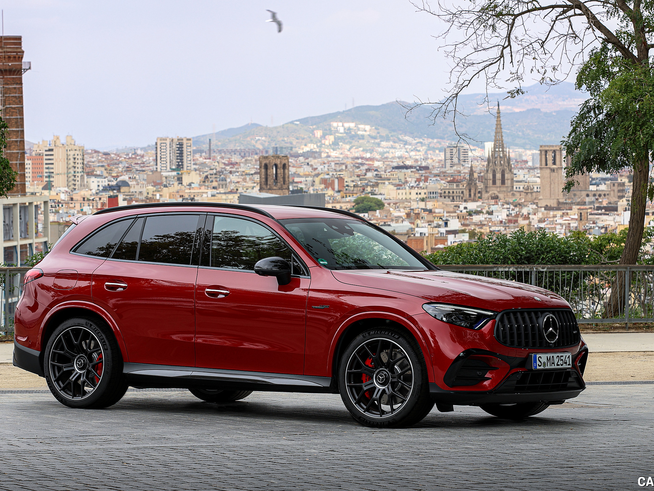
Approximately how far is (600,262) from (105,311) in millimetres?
14057

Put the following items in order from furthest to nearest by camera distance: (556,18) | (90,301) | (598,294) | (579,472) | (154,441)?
(556,18) > (598,294) > (90,301) > (154,441) > (579,472)

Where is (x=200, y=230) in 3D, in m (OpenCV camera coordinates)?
(-1.05, -0.12, 8.37)

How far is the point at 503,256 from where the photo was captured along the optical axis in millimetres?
19247

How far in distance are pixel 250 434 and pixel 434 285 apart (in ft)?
5.62

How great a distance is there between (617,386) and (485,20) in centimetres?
1162

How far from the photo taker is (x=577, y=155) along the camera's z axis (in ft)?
65.9

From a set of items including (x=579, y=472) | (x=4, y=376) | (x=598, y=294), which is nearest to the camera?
(x=579, y=472)

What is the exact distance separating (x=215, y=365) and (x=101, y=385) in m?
1.12

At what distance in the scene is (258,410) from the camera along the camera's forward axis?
29.4 feet

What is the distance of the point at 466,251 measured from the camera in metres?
20.4

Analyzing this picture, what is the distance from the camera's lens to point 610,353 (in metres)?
14.4

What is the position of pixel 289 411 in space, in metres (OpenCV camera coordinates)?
(-0.33, 1.47, 8.96)

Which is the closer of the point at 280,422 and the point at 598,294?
the point at 280,422

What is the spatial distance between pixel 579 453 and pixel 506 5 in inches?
629

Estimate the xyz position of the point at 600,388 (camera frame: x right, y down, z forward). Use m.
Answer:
(2.93, 1.54, 10.95)

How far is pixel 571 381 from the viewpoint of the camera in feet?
25.0

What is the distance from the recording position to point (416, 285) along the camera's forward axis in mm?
7354

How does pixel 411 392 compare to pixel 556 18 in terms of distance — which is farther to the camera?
pixel 556 18

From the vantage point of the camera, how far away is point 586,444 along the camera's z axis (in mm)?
6812

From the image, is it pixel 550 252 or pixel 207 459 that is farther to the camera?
pixel 550 252

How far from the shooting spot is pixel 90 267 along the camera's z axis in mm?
8725

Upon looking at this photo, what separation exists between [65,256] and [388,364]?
10.9 feet
